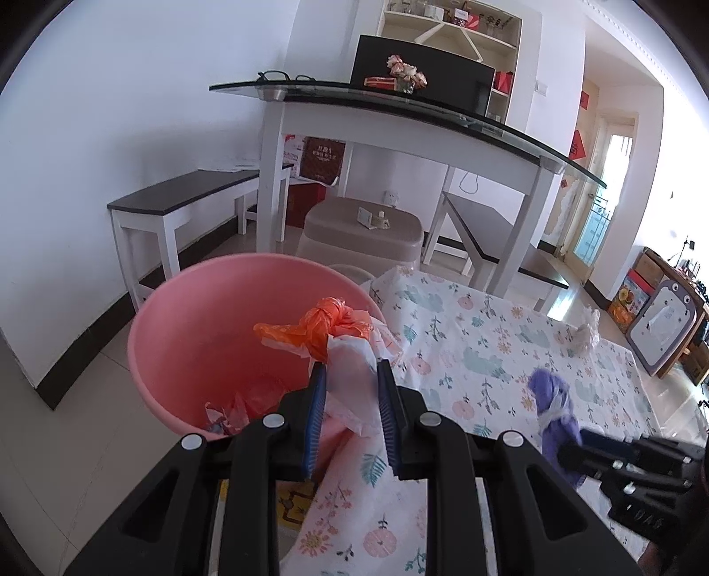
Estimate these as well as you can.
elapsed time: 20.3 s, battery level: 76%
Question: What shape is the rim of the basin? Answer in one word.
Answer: Round

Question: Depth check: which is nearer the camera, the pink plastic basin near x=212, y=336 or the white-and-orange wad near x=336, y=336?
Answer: white-and-orange wad

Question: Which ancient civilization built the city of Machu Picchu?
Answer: The Inca

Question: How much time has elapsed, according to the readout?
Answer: The elapsed time is 20.3 s.

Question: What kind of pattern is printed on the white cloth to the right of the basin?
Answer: It has a pattern of flowers and leafy sprigs.

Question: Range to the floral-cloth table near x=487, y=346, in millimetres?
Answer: 299

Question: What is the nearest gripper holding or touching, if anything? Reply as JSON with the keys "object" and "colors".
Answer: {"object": "crumpled wad", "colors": ["white", "orange"]}

